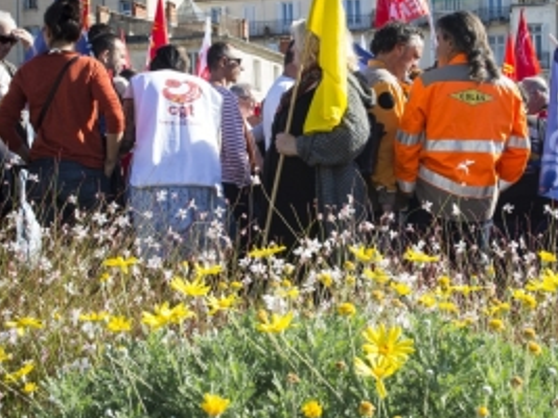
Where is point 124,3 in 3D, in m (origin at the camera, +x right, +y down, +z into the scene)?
(-8.00, -10.71, 51.80)

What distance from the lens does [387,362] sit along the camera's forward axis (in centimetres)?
215

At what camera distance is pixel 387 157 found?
6.03m

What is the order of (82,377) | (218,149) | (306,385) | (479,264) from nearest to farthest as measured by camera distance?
(306,385)
(82,377)
(479,264)
(218,149)

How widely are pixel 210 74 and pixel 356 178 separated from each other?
2428mm

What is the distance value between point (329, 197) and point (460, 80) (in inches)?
39.8

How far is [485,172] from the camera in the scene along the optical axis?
5612mm

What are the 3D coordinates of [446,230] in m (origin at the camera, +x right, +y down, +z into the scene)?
(0.97, 0.13, 5.63)

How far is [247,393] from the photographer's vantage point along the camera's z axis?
2.55m

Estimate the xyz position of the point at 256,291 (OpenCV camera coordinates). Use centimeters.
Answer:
(-10, 35, 420)

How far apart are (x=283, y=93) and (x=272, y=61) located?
43633 millimetres

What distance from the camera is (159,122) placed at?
6080 millimetres

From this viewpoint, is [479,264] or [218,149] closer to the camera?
[479,264]

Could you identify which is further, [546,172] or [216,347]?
[546,172]

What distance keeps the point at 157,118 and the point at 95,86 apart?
443 millimetres

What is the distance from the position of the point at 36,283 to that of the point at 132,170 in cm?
209

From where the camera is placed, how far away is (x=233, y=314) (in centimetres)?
316

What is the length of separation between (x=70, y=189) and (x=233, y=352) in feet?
10.3

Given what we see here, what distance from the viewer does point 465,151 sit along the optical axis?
554cm

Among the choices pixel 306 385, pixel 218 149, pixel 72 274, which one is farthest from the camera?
pixel 218 149

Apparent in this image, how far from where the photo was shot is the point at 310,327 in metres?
2.93

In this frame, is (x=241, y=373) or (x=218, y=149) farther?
(x=218, y=149)

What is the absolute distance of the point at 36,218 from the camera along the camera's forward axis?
5.71 metres
